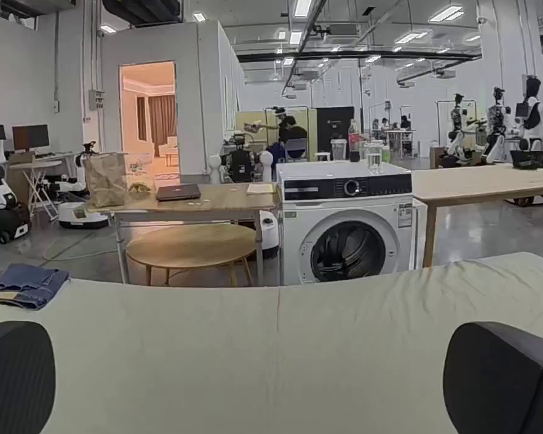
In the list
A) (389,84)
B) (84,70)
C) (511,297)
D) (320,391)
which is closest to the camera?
(320,391)

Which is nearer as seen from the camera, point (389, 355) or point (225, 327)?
point (389, 355)

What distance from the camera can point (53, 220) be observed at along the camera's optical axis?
3.858m

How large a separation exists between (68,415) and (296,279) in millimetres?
1165

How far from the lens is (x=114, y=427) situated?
0.514 meters

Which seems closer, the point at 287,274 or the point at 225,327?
the point at 225,327

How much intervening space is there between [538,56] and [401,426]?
288.80 inches

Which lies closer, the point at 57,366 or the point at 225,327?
the point at 57,366

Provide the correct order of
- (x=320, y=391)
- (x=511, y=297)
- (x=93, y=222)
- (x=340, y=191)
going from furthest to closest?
(x=93, y=222) > (x=340, y=191) > (x=511, y=297) > (x=320, y=391)

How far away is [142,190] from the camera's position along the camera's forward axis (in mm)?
1785

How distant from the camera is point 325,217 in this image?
58.80 inches

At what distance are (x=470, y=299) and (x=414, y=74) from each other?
7.847m

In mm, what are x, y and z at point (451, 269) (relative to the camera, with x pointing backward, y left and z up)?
(-1097, -608, -196)

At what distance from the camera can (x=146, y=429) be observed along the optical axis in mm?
524

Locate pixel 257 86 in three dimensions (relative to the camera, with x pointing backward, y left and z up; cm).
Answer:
(-768.8, 30.8, 299.3)

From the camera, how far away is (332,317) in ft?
3.007

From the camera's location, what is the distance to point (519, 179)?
5.436ft

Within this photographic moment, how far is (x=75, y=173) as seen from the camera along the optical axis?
148.94 inches

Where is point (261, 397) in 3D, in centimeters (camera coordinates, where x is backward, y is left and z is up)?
(-62.9, 1.3, -35.1)

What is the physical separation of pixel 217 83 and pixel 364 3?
476.6 centimetres

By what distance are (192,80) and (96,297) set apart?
571.7 centimetres

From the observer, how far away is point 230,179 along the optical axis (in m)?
2.921

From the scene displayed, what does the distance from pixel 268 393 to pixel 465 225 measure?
11.261 ft
